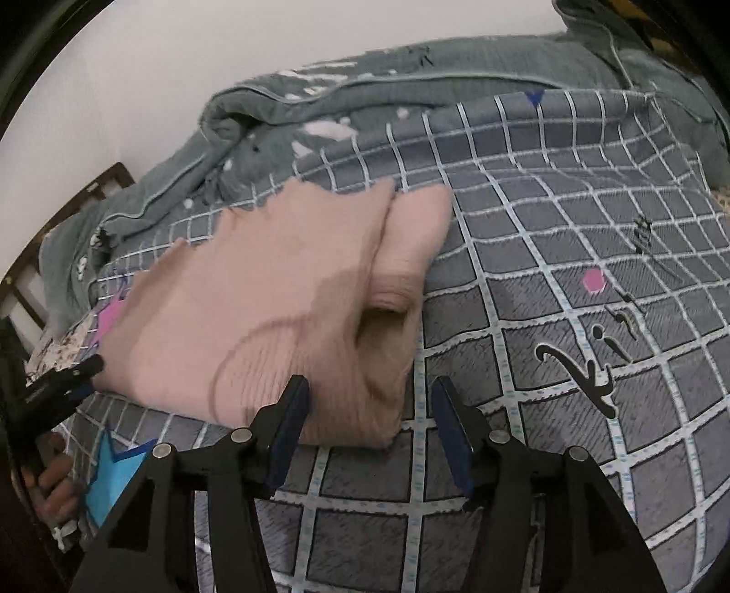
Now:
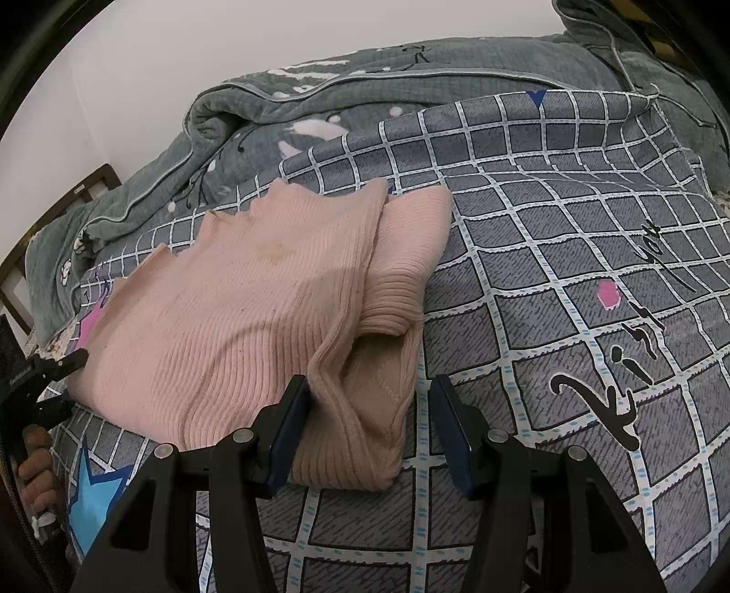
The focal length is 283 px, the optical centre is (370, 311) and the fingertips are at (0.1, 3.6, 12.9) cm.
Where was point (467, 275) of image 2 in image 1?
[463, 262]
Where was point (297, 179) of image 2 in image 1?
[310, 177]
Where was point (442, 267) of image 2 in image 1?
[441, 257]
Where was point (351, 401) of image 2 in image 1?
[359, 369]
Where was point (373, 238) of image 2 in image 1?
[380, 232]
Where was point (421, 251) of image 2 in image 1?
[423, 244]
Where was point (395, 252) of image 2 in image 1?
[399, 244]
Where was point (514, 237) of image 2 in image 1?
[508, 229]
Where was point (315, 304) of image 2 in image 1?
[327, 294]
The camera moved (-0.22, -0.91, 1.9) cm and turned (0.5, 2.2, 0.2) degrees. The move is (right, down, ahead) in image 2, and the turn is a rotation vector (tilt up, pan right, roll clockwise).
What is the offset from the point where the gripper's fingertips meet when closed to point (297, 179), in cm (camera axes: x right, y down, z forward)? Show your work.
Match in image 1: (310, 177)
Lens distortion: too large to triangulate
Depth ~ 29.7 cm
Right of the camera ~ -8.5 cm
Down from the camera ~ -15.5 cm
From the fingertips = (right, down, depth) - fingertips = (-8.5, -15.5, 29.7) - (0.1, 3.6, 12.9) = (-8.6, -19.1, 16.8) cm
Would the fingertips close on that exact spot? no
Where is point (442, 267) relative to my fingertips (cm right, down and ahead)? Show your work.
Match in image 1: (441, 257)
Lens distortion: too large to triangulate
Depth ~ 16.1 cm
Right of the camera = (x - centre x) * depth / focal length = (442 - 370) * 16.1 / 283 = 4.1 cm
Down from the camera = (y - centre y) * depth / focal length = (267 - 311) * 16.1 / 283 = -2.5 cm
From the fingertips = (right, down, depth) - fingertips = (4.1, -2.5, 16.1) - (0.1, 3.6, 12.9) = (4.0, -6.1, 3.2) cm
Would the fingertips close on that exact spot? no
